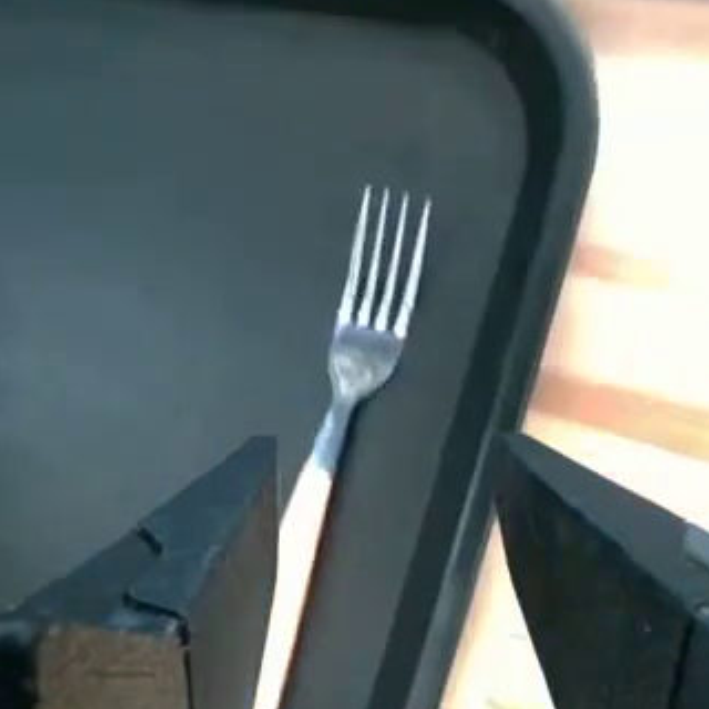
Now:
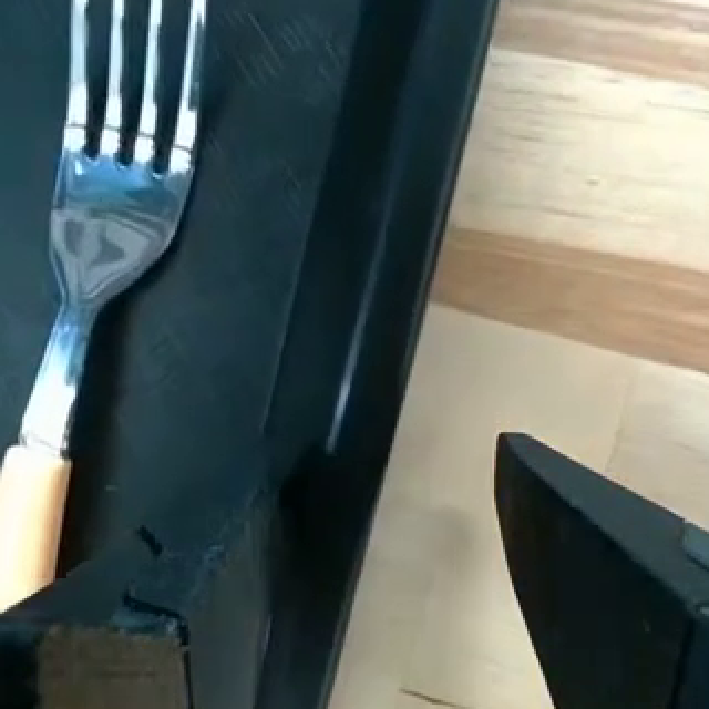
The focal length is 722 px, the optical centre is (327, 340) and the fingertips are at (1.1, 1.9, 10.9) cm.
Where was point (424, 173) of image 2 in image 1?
[528, 341]
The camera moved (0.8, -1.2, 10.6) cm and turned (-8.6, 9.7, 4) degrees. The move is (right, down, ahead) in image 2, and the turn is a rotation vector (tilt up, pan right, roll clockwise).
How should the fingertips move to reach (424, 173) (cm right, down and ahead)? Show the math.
Match in image 1: (528, 341)
Lens distortion: too large to triangulate
Estimated depth ~ 10.6 cm
Right of the camera = (x - centre x) * depth / focal length = (424 - 327) * 10.6 / 722 = 1.4 cm
Down from the camera = (y - centre y) * depth / focal length = (173 - 340) * 10.6 / 722 = -2.5 cm
From the fingertips = (right, down, depth) - fingertips = (1.4, -2.5, 10.6) - (1.1, 1.9, 10.9) = (0.3, -4.4, -0.3) cm
Would the fingertips close on that exact spot? no
